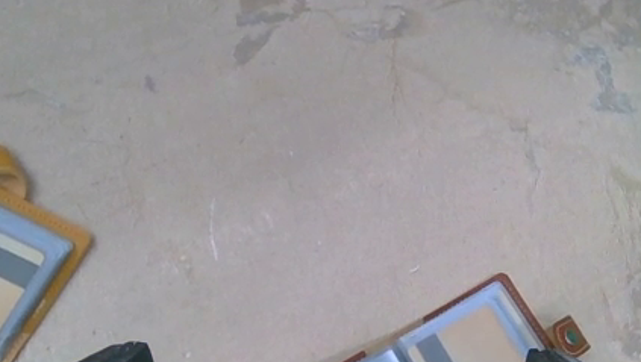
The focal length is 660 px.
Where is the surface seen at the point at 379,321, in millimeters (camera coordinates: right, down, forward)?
(33, 78, 353)

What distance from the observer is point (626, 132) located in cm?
43.4

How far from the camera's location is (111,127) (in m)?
0.383

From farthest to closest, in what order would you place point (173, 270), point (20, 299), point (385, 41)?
point (385, 41)
point (173, 270)
point (20, 299)

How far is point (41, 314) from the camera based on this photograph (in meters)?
0.330

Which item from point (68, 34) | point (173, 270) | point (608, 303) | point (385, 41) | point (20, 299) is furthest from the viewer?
point (385, 41)

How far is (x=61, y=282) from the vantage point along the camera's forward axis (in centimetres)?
33.8

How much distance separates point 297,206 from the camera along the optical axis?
377 mm

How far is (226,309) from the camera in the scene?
34.6 cm

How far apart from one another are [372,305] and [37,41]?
0.247m

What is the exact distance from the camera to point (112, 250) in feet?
1.155

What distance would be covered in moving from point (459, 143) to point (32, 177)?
0.812 ft

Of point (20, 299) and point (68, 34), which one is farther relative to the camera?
point (68, 34)

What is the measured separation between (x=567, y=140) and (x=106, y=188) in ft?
0.938

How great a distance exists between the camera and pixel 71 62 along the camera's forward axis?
39.8 cm

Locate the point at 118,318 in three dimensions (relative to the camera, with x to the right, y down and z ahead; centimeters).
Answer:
(-10.3, 7.1, 33.7)

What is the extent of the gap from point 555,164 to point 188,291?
9.49 inches

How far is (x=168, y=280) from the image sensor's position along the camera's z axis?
1.144 feet

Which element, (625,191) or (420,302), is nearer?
(420,302)

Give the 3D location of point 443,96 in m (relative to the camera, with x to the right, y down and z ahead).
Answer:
(0.080, -0.054, 0.425)

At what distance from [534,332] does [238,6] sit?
0.270 m

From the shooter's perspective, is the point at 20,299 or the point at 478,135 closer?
the point at 20,299
